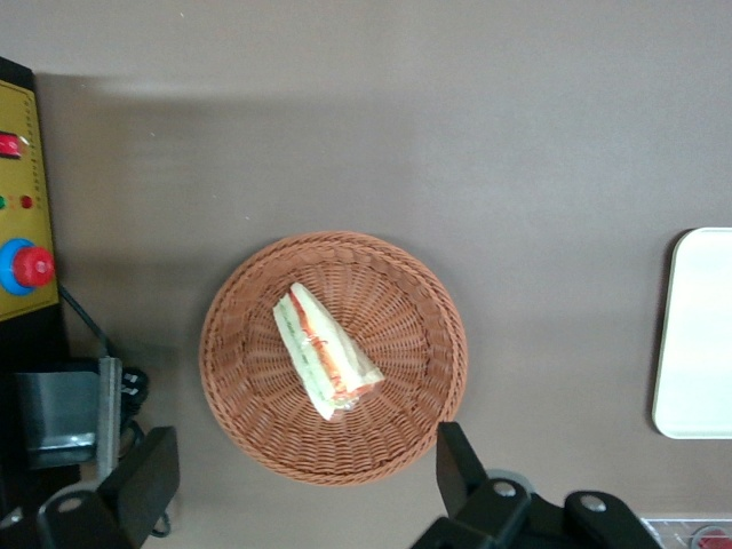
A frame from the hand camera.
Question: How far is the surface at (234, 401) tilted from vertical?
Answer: 28°

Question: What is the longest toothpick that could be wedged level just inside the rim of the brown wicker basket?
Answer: 27.3 centimetres

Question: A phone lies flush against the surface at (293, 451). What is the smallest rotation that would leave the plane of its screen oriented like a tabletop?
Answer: 56°

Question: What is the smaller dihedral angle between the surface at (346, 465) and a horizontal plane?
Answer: 47°

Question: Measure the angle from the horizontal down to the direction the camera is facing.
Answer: 82°

